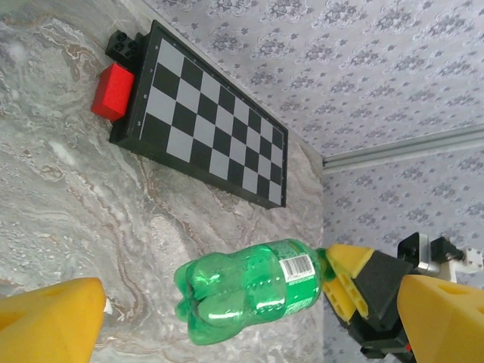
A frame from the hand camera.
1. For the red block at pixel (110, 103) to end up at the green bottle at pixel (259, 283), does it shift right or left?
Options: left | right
right
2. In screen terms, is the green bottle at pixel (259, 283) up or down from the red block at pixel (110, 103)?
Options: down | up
down
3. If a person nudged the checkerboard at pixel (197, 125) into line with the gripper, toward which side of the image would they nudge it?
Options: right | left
right
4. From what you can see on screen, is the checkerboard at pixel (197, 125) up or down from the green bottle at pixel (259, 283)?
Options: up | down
up
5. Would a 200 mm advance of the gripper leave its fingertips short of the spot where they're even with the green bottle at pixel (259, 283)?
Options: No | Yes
No
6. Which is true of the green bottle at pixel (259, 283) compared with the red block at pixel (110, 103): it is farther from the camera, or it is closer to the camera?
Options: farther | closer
closer
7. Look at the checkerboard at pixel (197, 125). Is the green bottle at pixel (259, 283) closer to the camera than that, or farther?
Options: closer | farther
closer
